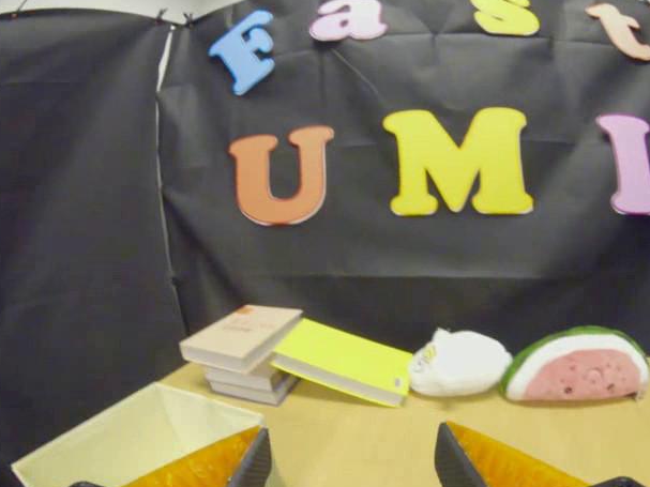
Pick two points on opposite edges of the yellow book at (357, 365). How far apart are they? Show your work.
Real size ≈ 25.6 cm
Endpoints: (282, 341), (408, 382)
Size in the image = √((408 − 282)² + (382 − 341)²) = 133 px
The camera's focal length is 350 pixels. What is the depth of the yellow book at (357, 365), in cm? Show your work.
Depth = focal length × real size ÷ size in the image = 350 × 25.6 ÷ 133 = 67.4 cm
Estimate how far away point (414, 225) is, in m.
0.85
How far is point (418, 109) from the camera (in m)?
0.77
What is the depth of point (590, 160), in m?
0.67
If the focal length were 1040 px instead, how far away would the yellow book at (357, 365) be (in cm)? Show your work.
Depth = focal length × real size ÷ size in the image = 1040 × 25.6 ÷ 133 = 200.2 cm
